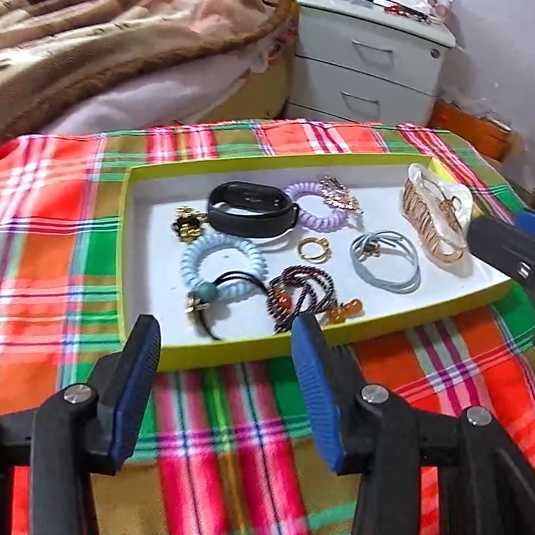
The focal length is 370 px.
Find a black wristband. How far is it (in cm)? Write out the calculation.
Pixel: (277, 213)
Edge pixels: (207, 204), (297, 217)
Span in pixels = sqrt((297 - 207)**2 + (217 - 204)**2) = 91 px
Actual span ~ 6.6 cm
Depth = focal length * actual span / span in pixels = 370 * 6.6 / 91 = 26.8 cm
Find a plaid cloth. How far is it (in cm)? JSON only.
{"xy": [224, 497], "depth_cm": 14.0}
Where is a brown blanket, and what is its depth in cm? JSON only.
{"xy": [105, 23], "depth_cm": 85.7}
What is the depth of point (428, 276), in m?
0.240
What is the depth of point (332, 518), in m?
0.131
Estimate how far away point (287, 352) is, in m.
0.189
